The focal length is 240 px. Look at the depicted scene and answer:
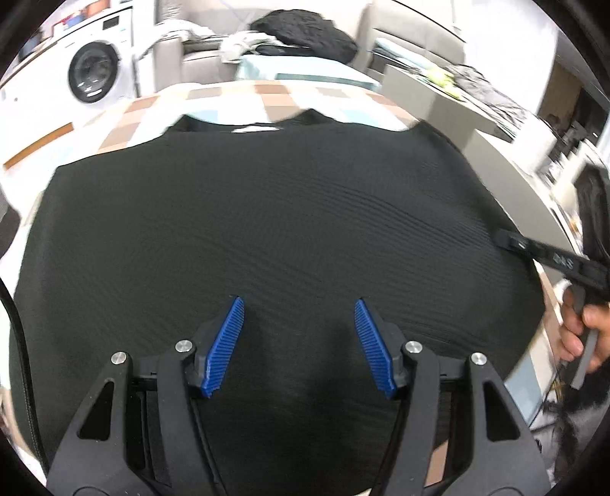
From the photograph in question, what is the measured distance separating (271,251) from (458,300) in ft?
0.506

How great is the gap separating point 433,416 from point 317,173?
8.39 inches

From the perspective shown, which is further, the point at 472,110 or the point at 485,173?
the point at 472,110

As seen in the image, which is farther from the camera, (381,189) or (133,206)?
(381,189)

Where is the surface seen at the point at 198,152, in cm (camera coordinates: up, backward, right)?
(9.3, -22.0, -10.5)

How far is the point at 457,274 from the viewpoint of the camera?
0.169 m

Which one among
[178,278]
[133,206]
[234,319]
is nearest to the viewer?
[234,319]

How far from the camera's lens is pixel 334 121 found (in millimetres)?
304

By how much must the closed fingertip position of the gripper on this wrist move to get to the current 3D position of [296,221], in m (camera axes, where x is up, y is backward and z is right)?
(0.050, -0.051, -0.001)

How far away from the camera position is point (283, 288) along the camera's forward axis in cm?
14.6

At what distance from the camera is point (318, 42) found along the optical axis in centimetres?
127.7

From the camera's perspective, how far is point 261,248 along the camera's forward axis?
0.162 metres

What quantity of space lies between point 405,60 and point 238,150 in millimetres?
2940

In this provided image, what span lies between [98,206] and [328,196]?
8.59 inches

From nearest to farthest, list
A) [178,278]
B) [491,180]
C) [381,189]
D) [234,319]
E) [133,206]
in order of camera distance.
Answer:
1. [234,319]
2. [178,278]
3. [133,206]
4. [381,189]
5. [491,180]

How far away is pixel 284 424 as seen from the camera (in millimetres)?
97

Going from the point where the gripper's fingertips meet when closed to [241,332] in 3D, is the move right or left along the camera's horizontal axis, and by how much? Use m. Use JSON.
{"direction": "left", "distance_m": 0.033}

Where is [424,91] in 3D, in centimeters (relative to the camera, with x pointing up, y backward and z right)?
(53.8, -63.2, 45.5)

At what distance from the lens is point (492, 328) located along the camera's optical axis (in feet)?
0.454

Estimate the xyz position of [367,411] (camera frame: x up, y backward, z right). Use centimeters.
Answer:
(-9.8, -10.4, 3.9)

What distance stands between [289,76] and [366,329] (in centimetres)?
109.7

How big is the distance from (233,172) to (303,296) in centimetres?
13.2

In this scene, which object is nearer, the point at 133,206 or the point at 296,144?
the point at 133,206

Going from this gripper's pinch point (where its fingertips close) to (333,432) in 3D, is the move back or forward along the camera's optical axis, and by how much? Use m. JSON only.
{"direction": "back", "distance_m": 0.035}

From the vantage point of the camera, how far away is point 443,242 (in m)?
0.189

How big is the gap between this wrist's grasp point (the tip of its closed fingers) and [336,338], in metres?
0.032

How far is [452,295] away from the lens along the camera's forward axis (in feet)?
0.514
